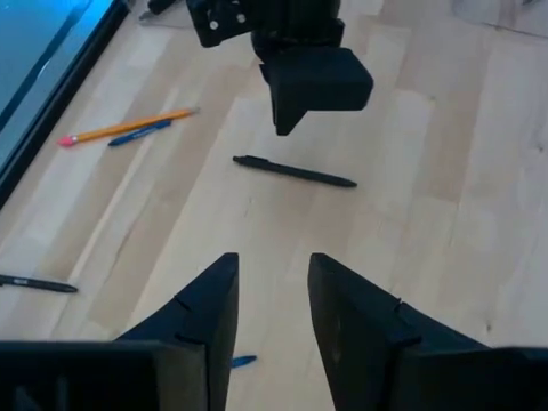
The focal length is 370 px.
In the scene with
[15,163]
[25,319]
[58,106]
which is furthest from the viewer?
[58,106]

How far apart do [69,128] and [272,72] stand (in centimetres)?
38.4

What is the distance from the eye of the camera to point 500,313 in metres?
0.351

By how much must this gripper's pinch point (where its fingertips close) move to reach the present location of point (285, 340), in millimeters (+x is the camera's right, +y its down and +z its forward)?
(10, 111, 249)

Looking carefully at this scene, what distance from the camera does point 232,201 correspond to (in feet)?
1.398

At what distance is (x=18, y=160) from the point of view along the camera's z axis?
1.535 feet

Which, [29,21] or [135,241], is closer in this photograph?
[135,241]

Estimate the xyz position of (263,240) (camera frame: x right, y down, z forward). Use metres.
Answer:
(-0.013, 0.038, 0.403)

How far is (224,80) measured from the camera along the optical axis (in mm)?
501

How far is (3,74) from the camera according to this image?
74.15 inches

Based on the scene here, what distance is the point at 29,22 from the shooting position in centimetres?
204.9

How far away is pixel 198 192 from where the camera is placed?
1.431 ft

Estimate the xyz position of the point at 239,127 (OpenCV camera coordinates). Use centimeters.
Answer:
(-4.5, -9.9, 46.7)

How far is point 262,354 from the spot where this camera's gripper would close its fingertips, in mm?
276

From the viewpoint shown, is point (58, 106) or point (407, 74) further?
point (58, 106)

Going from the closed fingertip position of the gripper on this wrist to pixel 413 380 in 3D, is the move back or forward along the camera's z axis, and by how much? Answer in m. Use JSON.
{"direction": "back", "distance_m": 0.055}

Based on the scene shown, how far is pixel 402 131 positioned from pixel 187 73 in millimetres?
298

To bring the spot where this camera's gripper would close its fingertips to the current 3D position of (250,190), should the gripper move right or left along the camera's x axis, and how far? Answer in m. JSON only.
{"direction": "left", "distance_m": 0.029}

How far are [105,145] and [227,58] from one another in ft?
0.682

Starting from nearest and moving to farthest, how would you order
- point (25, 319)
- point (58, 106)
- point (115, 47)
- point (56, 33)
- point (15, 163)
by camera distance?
point (25, 319)
point (15, 163)
point (58, 106)
point (115, 47)
point (56, 33)

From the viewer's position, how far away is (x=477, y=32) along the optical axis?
48.6cm

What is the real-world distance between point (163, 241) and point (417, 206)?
10.99 inches

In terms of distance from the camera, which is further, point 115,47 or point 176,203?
point 115,47

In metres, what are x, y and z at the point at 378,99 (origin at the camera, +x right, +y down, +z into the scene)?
(0.125, -0.128, 0.461)

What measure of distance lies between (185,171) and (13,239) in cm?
23.6

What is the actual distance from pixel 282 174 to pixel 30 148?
35.0 centimetres

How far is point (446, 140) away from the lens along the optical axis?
0.428m
